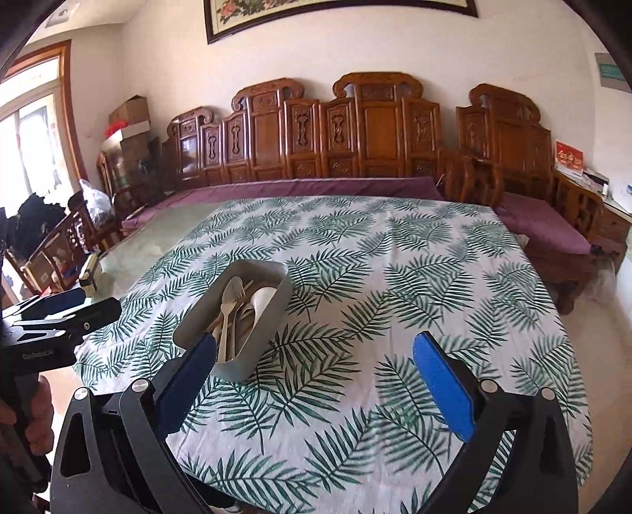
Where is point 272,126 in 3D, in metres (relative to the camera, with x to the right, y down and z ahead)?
(-0.266, -0.885, 1.336)

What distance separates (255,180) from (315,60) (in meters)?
0.895

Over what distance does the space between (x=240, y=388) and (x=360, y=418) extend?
15.9 centimetres

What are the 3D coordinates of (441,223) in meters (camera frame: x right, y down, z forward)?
(0.337, -0.116, 0.579)

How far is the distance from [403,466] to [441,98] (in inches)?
61.40

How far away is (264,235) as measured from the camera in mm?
618

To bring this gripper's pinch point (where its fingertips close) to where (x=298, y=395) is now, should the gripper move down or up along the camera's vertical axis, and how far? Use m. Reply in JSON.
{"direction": "down", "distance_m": 0.122}

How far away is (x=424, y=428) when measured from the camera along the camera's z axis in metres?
0.213

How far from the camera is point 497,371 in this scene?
0.242 m

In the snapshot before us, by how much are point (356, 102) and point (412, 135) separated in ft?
1.204

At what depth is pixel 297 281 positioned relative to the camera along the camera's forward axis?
1.495 ft

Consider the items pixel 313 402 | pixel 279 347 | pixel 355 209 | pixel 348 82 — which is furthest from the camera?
pixel 348 82

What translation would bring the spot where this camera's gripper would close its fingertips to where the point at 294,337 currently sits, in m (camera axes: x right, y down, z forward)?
(-0.031, 0.067, 0.221)

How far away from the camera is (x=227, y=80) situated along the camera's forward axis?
1248mm

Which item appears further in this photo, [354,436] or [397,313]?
[397,313]

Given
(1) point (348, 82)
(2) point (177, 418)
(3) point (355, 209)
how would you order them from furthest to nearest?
(1) point (348, 82) → (3) point (355, 209) → (2) point (177, 418)

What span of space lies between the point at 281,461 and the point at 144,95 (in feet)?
8.681

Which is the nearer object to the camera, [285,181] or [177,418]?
[177,418]

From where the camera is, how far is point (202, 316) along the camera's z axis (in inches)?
14.22

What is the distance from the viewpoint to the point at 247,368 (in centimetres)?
29.0

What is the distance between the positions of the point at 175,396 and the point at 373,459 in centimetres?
23.0

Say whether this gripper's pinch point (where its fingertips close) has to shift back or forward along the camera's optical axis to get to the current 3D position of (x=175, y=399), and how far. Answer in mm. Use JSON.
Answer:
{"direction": "back", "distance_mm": 57}

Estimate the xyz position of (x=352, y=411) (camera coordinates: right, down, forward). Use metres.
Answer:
(0.044, 0.169, 0.248)

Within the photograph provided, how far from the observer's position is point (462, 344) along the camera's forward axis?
0.959ft

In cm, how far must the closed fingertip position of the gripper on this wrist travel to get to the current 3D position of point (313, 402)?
18.4

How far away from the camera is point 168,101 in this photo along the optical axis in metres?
1.405

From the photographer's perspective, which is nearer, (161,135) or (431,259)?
(431,259)
